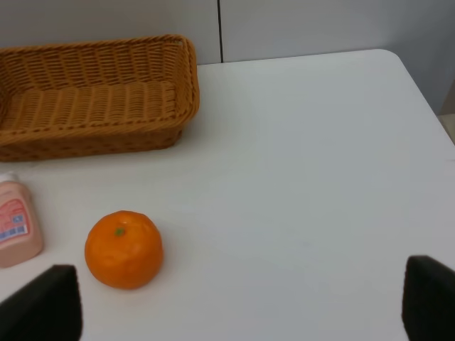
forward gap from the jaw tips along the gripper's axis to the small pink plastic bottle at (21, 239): 26.8cm
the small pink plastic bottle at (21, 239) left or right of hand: Left
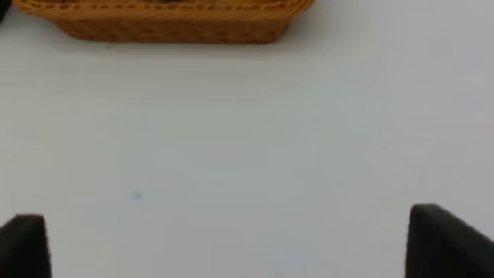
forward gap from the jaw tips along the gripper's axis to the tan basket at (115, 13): 38.6cm
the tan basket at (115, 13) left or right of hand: Left
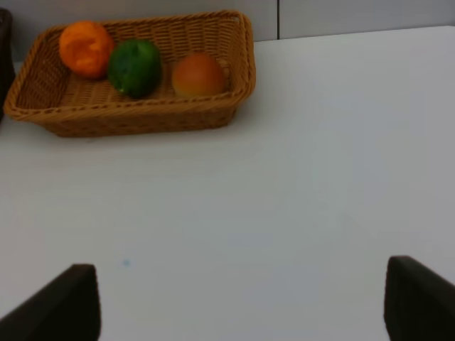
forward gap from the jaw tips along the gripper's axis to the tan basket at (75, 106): 37.9cm
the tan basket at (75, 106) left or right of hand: Left
